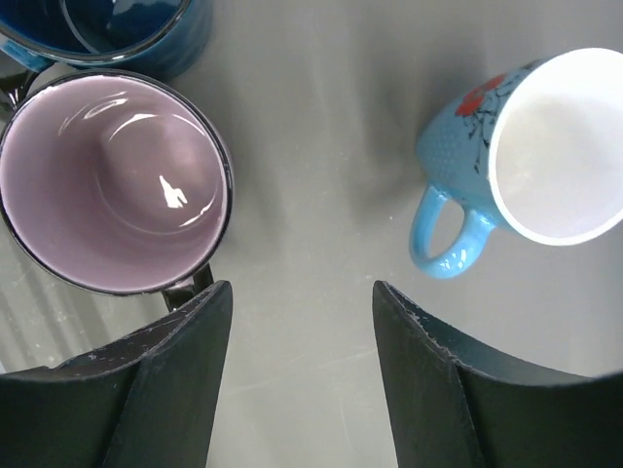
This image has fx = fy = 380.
Q: Camera's-eye view: which sideways move, left or right, would carry the gripper clear of the blue cup at (x=178, y=28)?
1: left
2: right
A: 2
Q: In the OpenGL convention, where the camera looks down the negative z axis, which object has a z value nearer to zero, the mauve cup at (x=118, y=182) or the blue cup at (x=178, y=28)?
1: the blue cup
2: the mauve cup
A: 1
Q: If the wrist turned the camera toward the mauve cup at (x=118, y=182), would it be turning right or left?
1: right
2: left
A: 2
Q: Is the gripper's horizontal pixel coordinate smaller or larger than the blue cup at (x=178, y=28)'s, when x is measured from the left edge of the camera image?
1: smaller
2: larger
A: 2
